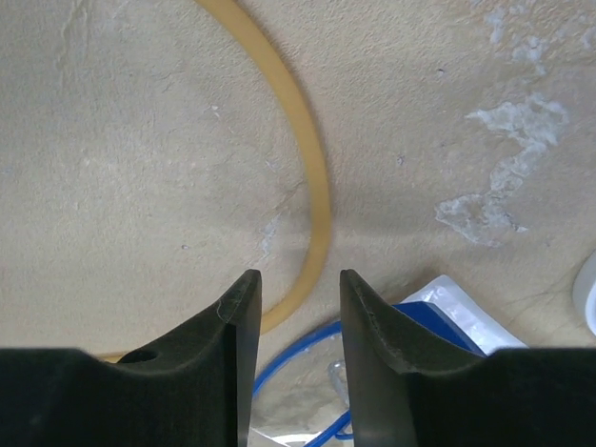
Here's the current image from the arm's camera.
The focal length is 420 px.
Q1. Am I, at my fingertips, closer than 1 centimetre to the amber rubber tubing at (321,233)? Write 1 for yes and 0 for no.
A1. 0

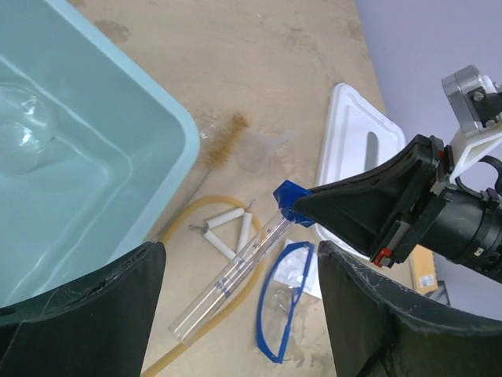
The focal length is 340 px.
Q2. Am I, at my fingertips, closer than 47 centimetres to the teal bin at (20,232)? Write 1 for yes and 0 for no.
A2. 1

